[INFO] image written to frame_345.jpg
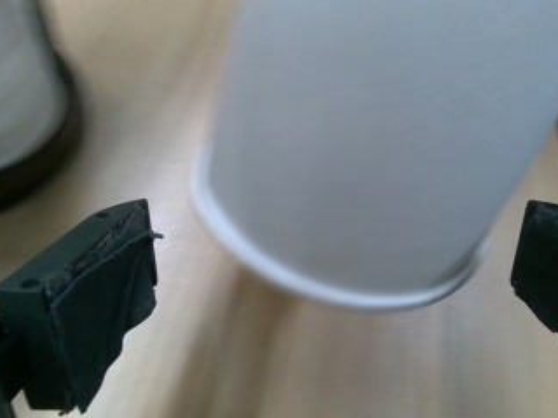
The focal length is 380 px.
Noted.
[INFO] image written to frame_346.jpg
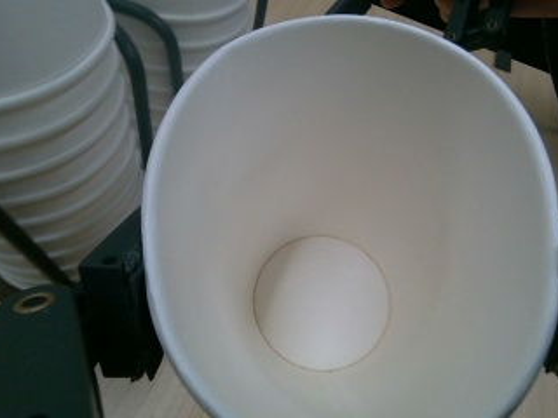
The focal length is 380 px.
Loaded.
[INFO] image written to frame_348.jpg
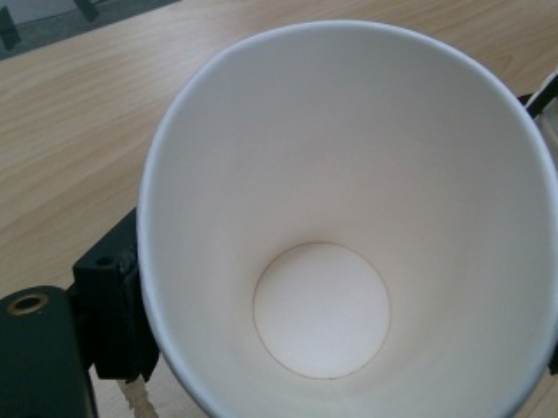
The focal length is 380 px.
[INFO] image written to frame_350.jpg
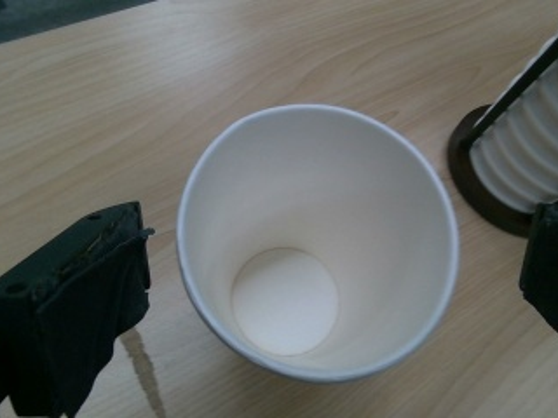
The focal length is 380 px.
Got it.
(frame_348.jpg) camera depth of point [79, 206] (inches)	8.1
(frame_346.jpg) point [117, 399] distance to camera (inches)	7.4
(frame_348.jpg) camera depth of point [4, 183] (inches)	8.3
